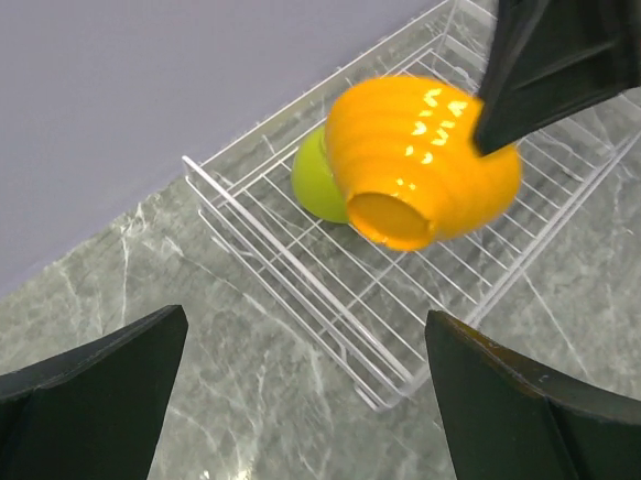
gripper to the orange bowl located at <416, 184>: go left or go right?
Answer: right
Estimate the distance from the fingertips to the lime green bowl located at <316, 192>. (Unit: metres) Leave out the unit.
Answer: 0.291
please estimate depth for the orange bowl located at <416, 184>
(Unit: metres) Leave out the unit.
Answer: 0.228
